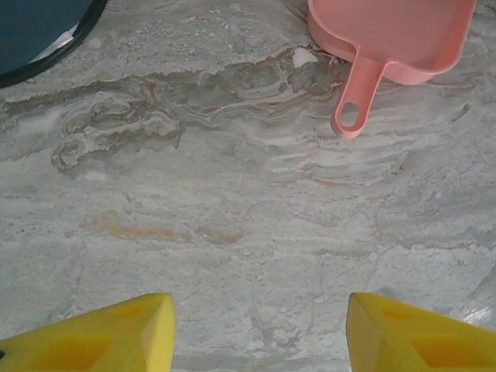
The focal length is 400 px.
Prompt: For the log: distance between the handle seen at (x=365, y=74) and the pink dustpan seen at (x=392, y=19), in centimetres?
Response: About 8.0 centimetres apart.

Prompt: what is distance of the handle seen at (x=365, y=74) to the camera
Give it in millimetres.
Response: It's 320 millimetres away.

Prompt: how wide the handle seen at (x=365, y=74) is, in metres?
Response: I'd put it at 0.023 metres.

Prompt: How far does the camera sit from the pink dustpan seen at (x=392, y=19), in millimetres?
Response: I'd say 359 millimetres.

